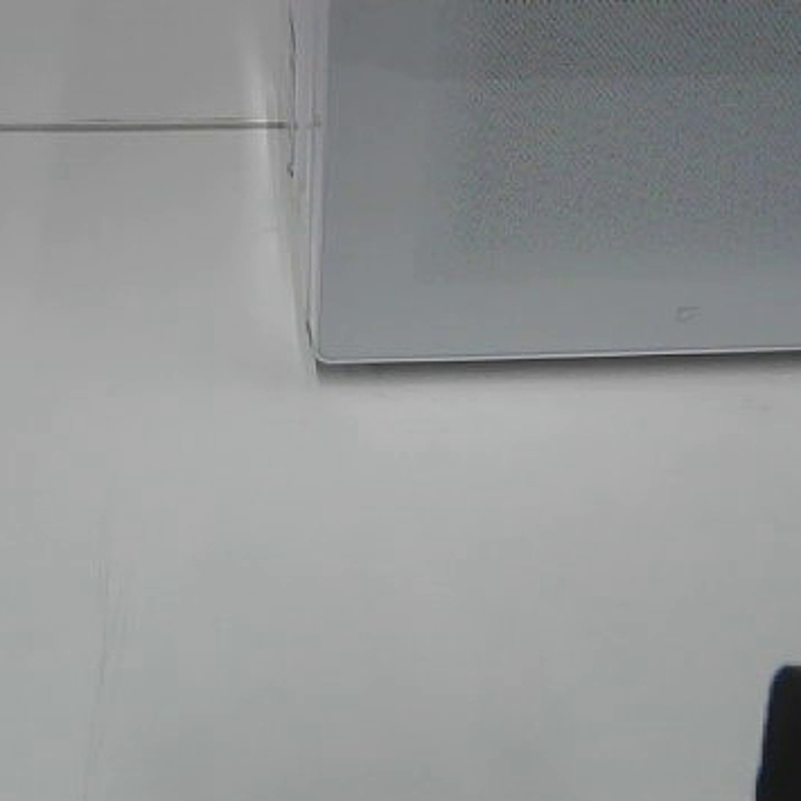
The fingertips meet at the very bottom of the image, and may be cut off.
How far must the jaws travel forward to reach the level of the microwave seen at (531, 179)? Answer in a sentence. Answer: Ignoring sideways offset, the microwave is ahead of the fingertips along the tool axis by 37.5 centimeters.
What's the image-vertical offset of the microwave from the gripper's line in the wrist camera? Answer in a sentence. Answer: Aligning the fingers with the microwave, as seen in the wrist camera, takes a vertical move of 3.0 centimeters up.
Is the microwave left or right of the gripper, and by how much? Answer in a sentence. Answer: The left/right gap between the gripper fingers and the microwave measures 9.4 centimeters to the right.
